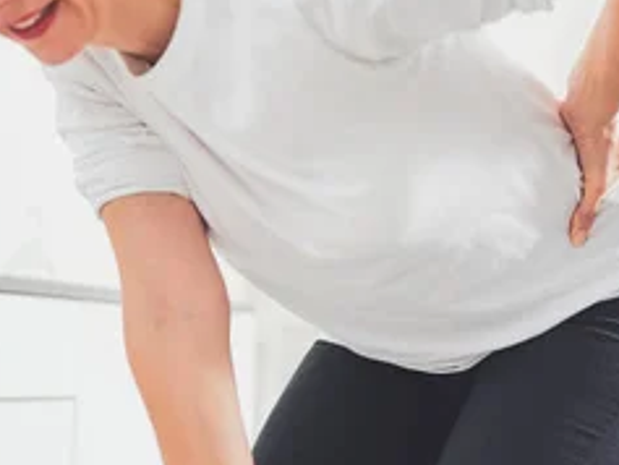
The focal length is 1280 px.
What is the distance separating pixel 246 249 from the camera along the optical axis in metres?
1.10

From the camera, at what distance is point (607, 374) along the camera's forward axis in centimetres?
104

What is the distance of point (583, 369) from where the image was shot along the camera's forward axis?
40.8 inches

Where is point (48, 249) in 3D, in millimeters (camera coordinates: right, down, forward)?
(-638, 42, 3283)

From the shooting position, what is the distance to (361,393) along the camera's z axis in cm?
116

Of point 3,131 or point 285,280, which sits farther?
point 3,131

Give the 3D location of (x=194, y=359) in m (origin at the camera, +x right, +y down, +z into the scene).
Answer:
(-0.09, 0.10, 1.05)

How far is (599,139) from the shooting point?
106cm

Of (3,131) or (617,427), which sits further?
(3,131)

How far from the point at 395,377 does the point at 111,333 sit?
4.78ft

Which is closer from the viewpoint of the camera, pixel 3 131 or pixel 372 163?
pixel 372 163

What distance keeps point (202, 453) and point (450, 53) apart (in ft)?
1.22

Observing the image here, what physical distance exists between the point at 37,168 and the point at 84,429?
101cm

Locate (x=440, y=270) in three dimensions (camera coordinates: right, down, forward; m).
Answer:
(0.10, 0.03, 1.01)

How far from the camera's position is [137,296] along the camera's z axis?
42.6 inches

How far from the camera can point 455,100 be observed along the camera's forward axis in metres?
1.02

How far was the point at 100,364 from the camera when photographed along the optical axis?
8.20ft

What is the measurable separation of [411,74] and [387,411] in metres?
0.32

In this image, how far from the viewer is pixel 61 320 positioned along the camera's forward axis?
2385mm

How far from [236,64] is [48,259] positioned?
209 centimetres

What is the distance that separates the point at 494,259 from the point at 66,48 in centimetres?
37
